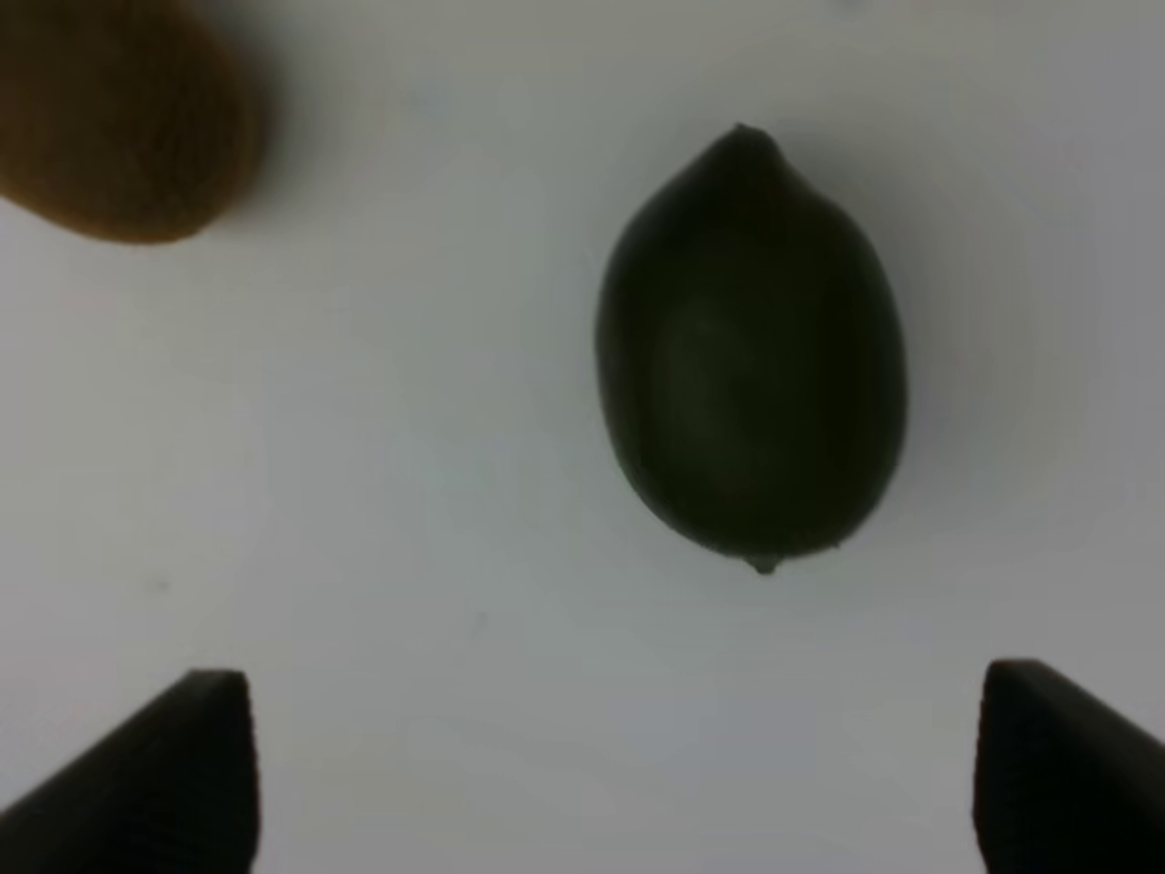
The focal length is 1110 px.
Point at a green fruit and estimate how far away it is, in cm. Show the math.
Position in the image: (750, 348)
Endpoints: (623, 235), (881, 494)
Apparent size = √((881 − 623)² + (494 − 235)²) = 366 px
Actual size ≈ 7.1 cm
Depth = focal length × actual size ÷ apparent size = 1110 × 7.1 ÷ 366 = 21.5 cm
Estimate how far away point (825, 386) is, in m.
0.20
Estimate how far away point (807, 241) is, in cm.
20.2
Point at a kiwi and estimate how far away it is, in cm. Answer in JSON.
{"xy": [119, 119], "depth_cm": 21.7}
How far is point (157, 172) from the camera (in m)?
0.22
